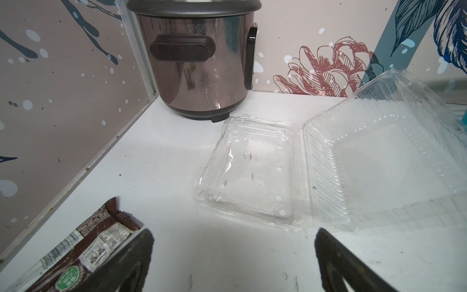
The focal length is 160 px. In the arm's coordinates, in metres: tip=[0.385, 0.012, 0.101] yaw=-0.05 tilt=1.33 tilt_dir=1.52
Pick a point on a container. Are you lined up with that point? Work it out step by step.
Container: pixel (370, 166)
Where the gripper would land if it went straight down: (232, 279)
Gap right in the image ~ 0.210 m
Gap up in the image ~ 0.128 m
Image right, in the arm's axes = (cos(yaw), sin(yaw)) = (cos(-0.05), sin(-0.05)) = (0.999, -0.050)
Image up, in the arm's axes = (-sin(yaw), cos(yaw)) = (0.050, 0.999)
Move = gap right * image right + gap up * image up = 0.210 * (0.999, -0.050) + 0.128 * (0.050, 0.999) = (0.216, 0.117) m
New position = tip + move = (0.385, 0.012) + (0.216, 0.117) = (0.601, 0.129) m
Distance to move = sqrt(0.216**2 + 0.117**2) = 0.246 m
Lined up (within 0.02 m)? 0.246 >= 0.02, so no
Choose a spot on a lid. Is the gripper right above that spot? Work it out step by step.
Lid: pixel (216, 10)
Where the gripper would land if it went straight down: (232, 279)
Gap right in the image ~ -0.021 m
Gap up in the image ~ 0.210 m
Image right, in the arm's axes = (cos(yaw), sin(yaw)) = (cos(-0.05), sin(-0.05)) = (0.999, -0.050)
Image up, in the arm's axes = (-sin(yaw), cos(yaw)) = (0.050, 0.999)
Move = gap right * image right + gap up * image up = -0.021 * (0.999, -0.050) + 0.210 * (0.050, 0.999) = (-0.010, 0.211) m
New position = tip + move = (0.385, 0.012) + (-0.010, 0.211) = (0.375, 0.223) m
Distance to move = sqrt((-0.010)**2 + 0.211**2) = 0.211 m
Lined up (within 0.02 m)? 0.211 >= 0.02, so no
